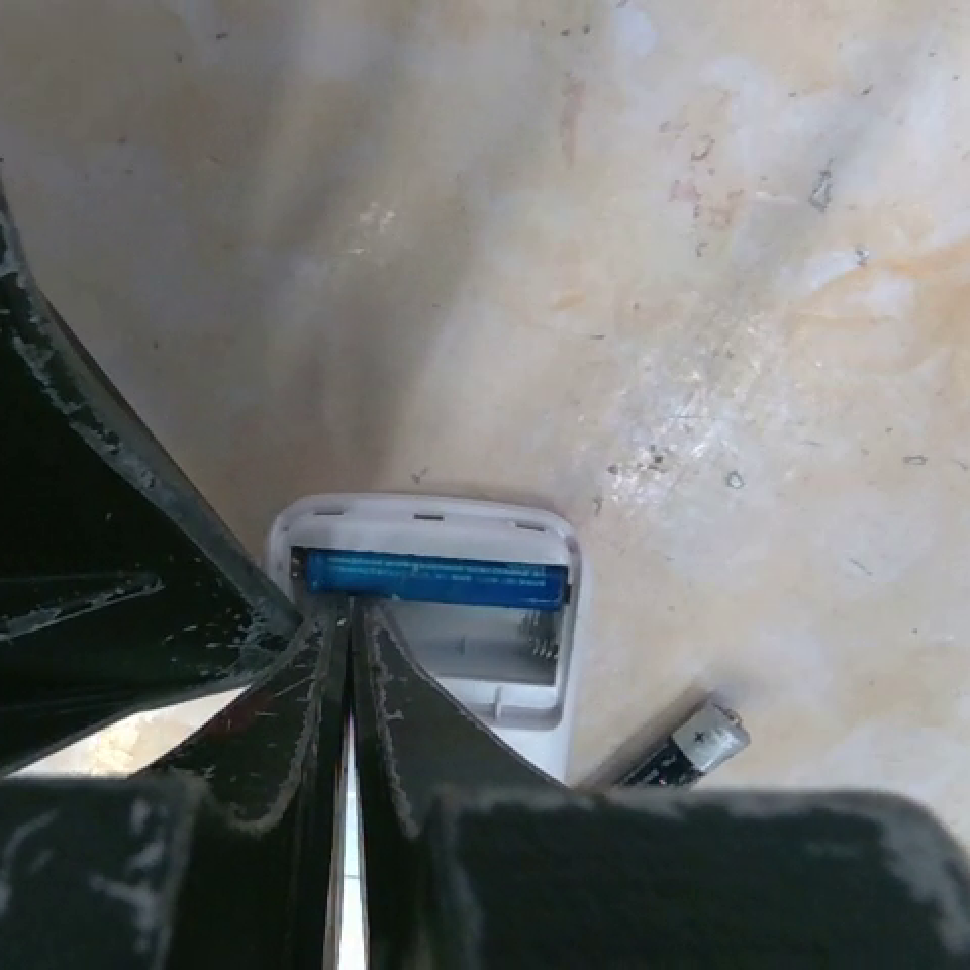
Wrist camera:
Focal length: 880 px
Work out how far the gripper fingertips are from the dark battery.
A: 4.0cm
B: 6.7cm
B
